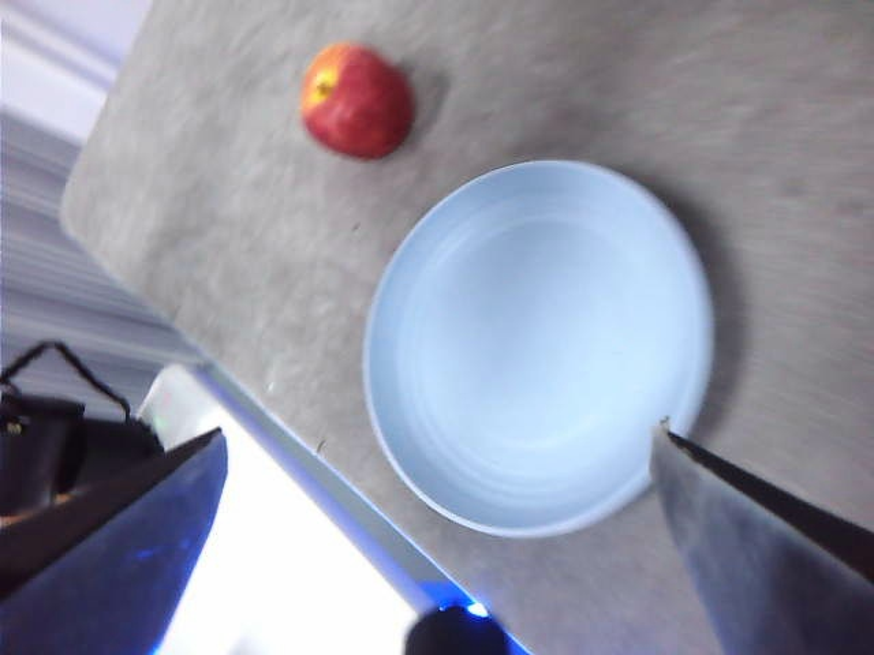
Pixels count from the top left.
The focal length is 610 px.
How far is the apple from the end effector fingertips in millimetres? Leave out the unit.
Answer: 317
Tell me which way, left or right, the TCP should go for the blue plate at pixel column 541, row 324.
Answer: right
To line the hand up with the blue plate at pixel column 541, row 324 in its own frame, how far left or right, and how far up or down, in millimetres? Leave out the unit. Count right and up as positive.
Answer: 52, -49
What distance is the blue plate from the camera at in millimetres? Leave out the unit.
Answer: 338
